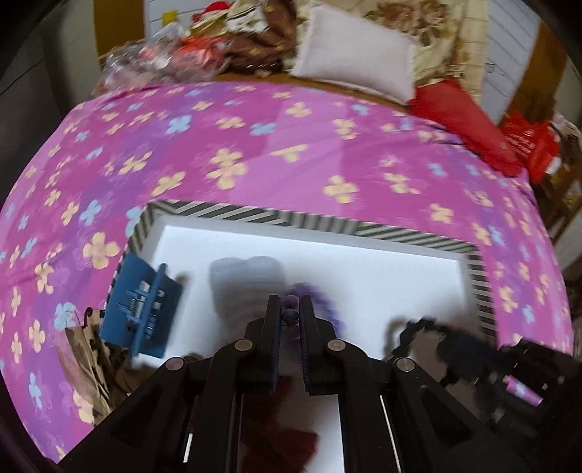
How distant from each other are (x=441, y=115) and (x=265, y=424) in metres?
0.736

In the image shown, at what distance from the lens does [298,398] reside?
13.3cm

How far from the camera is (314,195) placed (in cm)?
23.5

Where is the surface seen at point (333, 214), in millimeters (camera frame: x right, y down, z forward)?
(43, -31, 226)

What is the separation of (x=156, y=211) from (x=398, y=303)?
0.231 m

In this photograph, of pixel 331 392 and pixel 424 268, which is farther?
pixel 424 268

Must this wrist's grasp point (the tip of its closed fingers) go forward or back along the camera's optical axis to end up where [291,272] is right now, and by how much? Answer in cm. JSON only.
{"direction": "forward", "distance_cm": 5.3}

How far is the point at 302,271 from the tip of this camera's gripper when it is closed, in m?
0.057

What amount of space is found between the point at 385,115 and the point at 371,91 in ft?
0.864

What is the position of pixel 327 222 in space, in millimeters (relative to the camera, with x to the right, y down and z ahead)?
(29, -18, 178)

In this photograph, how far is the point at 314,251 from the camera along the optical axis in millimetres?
195

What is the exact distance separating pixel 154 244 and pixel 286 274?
0.122 m

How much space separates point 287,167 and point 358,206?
0.089 m

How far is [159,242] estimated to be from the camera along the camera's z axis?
18.1cm

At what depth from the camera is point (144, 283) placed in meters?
0.139

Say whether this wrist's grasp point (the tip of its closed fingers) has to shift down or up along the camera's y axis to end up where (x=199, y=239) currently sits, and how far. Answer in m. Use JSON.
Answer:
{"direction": "up", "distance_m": 0.040}

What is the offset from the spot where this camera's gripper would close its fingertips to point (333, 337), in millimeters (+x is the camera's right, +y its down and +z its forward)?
(17, 3, -45)

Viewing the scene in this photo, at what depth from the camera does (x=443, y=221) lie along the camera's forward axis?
0.246 metres

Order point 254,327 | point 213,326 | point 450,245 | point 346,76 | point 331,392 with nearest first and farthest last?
point 331,392
point 254,327
point 213,326
point 450,245
point 346,76

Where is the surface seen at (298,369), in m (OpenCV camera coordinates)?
(0.005, 0.090, 0.145)

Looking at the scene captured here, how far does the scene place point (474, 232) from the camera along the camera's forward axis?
0.809 ft

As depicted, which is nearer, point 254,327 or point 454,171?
point 254,327

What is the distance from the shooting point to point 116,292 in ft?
0.364

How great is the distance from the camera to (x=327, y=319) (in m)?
0.167

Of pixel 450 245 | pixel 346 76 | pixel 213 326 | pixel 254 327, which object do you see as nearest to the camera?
pixel 254 327

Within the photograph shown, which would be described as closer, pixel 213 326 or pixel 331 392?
pixel 331 392

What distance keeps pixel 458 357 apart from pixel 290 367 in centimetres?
11.7
